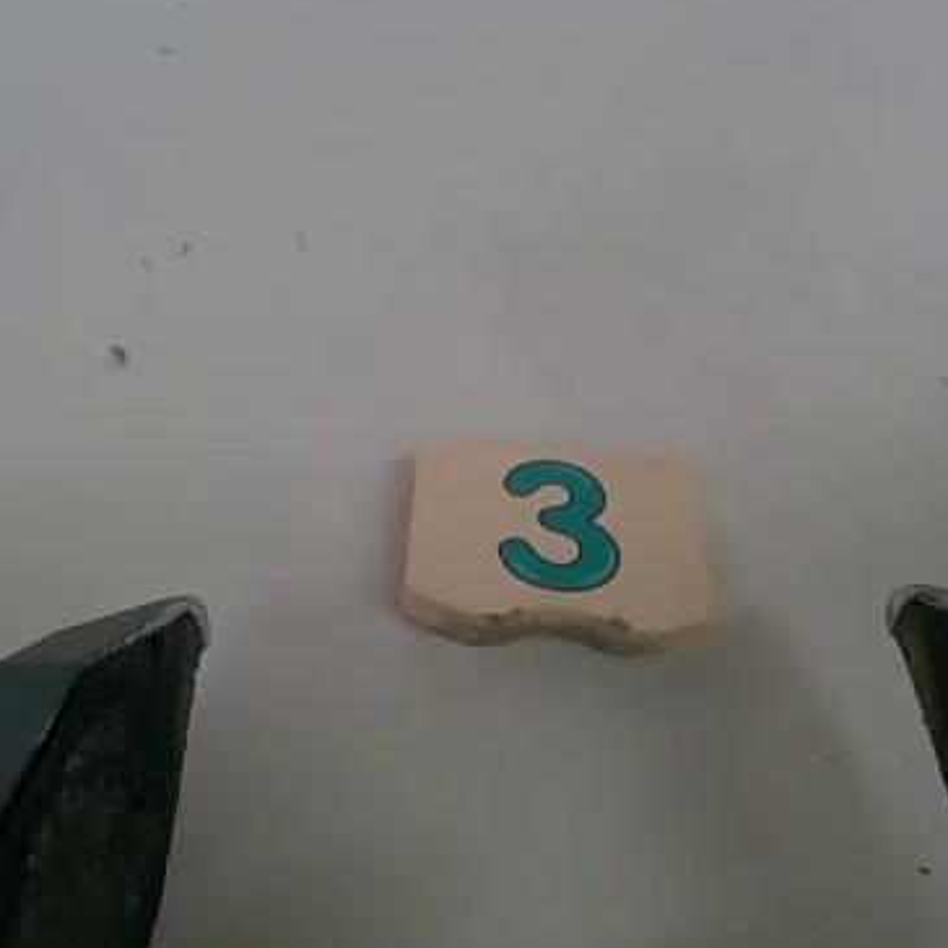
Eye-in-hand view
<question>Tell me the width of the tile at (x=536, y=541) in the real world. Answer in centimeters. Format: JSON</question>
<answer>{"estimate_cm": 3.6}</answer>
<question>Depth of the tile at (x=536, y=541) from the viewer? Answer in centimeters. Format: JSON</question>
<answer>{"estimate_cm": 12.1}</answer>
